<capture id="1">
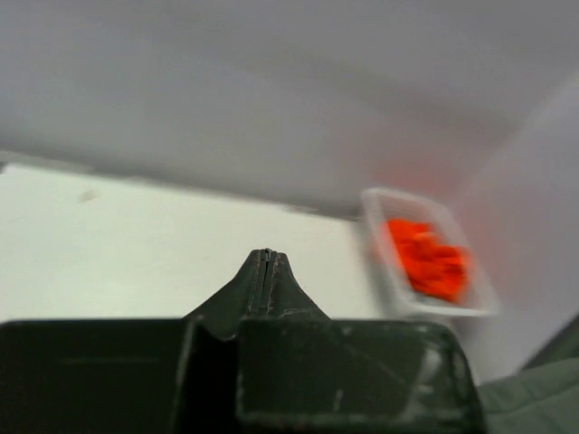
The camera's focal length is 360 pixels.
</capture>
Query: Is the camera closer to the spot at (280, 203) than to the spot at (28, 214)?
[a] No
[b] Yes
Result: a
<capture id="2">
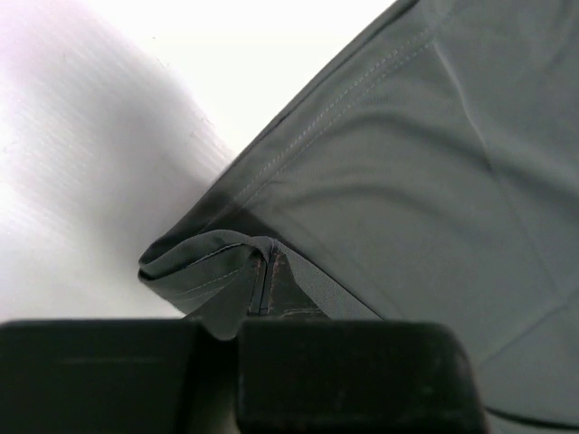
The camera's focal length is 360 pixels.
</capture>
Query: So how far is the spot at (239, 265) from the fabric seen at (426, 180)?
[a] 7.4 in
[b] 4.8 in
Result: b
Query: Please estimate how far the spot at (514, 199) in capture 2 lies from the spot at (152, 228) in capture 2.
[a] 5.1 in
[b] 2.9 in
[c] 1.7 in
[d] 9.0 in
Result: d
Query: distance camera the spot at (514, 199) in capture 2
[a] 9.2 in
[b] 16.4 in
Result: a
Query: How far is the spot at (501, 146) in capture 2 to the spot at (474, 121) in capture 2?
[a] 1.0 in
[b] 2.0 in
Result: a
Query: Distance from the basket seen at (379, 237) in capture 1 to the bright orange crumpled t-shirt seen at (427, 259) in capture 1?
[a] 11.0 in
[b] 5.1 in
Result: b
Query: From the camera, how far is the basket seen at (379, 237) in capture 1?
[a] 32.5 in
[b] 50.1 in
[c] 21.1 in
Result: a
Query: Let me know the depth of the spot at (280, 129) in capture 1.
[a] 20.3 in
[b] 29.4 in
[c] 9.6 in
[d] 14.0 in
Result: b
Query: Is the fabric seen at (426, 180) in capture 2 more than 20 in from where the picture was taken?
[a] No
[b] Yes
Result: a
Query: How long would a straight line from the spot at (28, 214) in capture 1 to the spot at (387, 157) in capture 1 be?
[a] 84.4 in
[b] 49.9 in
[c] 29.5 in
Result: c
